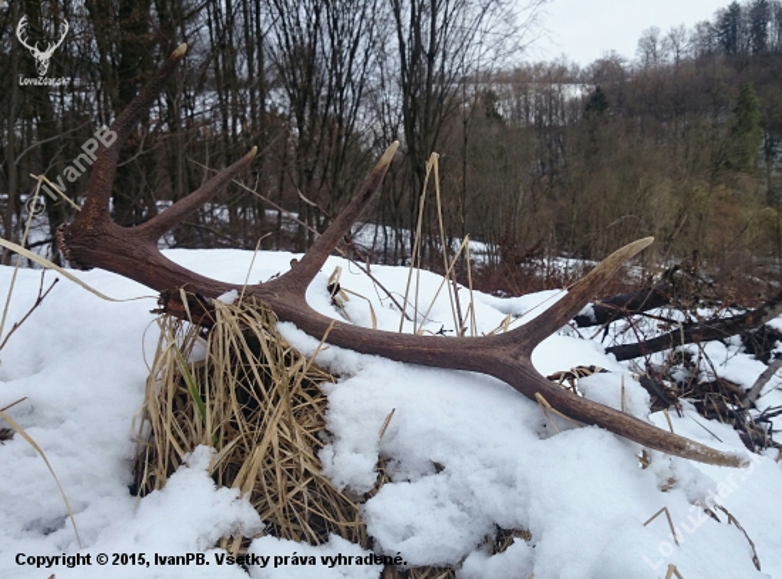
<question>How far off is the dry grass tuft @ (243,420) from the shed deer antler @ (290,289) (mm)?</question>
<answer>Approximately 158 millimeters.</answer>
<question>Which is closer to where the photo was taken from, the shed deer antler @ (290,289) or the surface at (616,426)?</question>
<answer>The surface at (616,426).</answer>
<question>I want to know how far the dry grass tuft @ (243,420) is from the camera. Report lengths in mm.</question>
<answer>Approximately 589 millimeters.</answer>
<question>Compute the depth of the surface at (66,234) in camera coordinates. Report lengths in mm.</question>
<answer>Approximately 644 millimeters.</answer>
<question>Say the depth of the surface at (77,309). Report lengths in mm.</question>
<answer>Approximately 680 millimeters.</answer>
